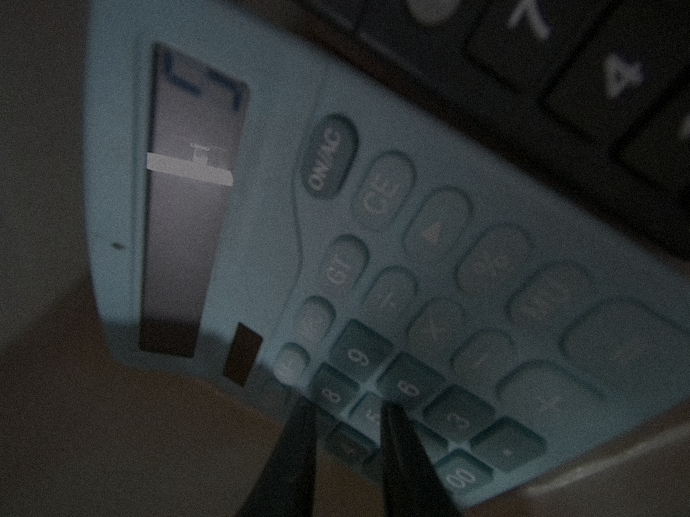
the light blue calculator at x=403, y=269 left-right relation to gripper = right
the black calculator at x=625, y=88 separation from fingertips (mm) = 101
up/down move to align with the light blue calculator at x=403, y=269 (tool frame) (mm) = up 55
